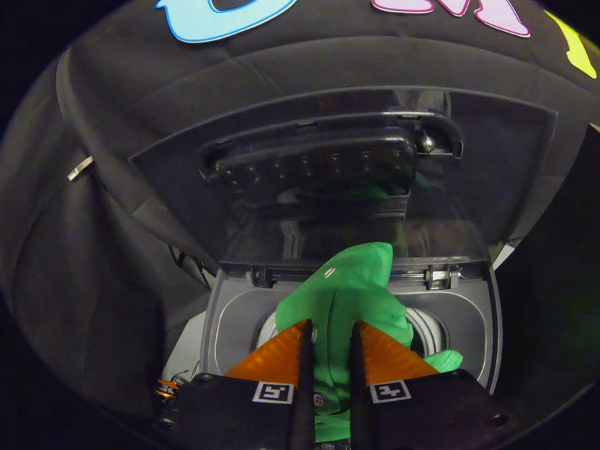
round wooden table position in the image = round wooden table not found
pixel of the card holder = not visible
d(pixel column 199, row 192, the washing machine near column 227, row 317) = 202 millimetres
